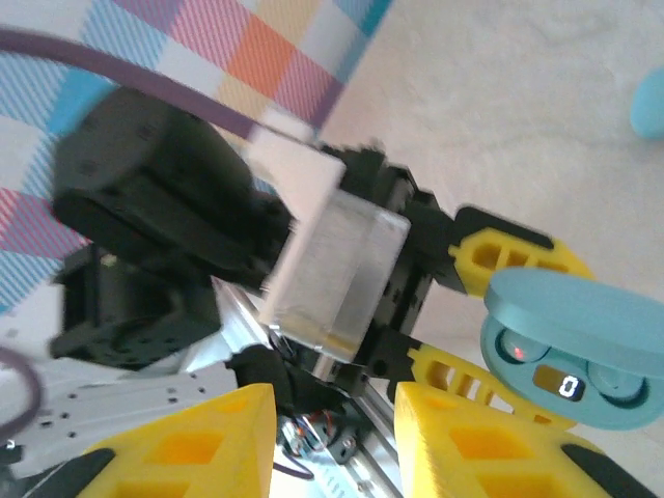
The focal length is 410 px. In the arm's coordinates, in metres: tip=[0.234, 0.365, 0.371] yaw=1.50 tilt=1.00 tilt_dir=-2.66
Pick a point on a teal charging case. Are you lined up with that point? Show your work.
Teal charging case: pixel (575, 342)
Where the gripper would land if lowered straight down: (593, 391)
Offset right in the picture ≈ 0.042 m (measured in the arm's xy plane; from this camera angle, the point appears left of the landing spot)
Offset up in the picture ≈ 0.015 m
Picture right, in the arm's axes = (cos(yaw), sin(yaw)) = (cos(1.50), sin(1.50)) = (0.071, 0.997)
Picture up, in the arm's axes = (-sin(yaw), cos(yaw)) = (-0.997, 0.071)
Move = offset right × picture right + offset up × picture up = 0.042 × (0.071, 0.997) + 0.015 × (-0.997, 0.071) = (-0.012, 0.043) m
Target = tip + move = (0.234, 0.365) + (-0.012, 0.043) = (0.222, 0.408) m
Length of the move = √((-0.012)² + 0.043²) = 0.045 m
Lined up (within 0.02 m)? 0.045 ≥ 0.02, so no
